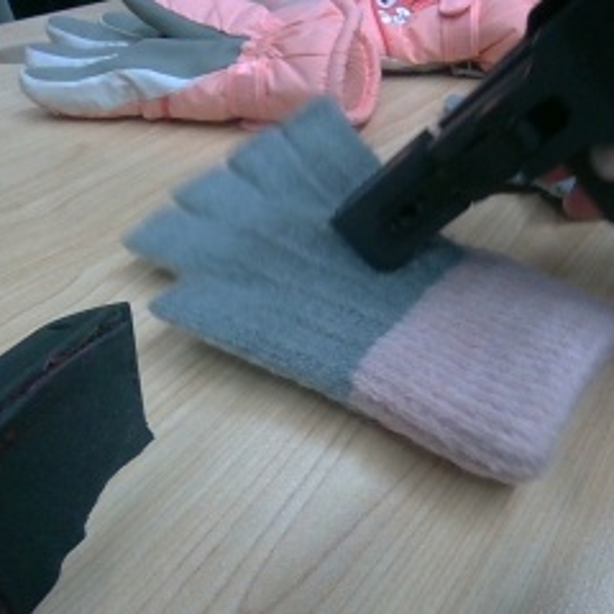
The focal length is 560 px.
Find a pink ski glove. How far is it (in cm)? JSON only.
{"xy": [254, 57], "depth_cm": 27.8}
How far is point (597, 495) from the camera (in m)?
0.14
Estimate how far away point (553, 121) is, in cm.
12.2
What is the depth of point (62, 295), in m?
0.20
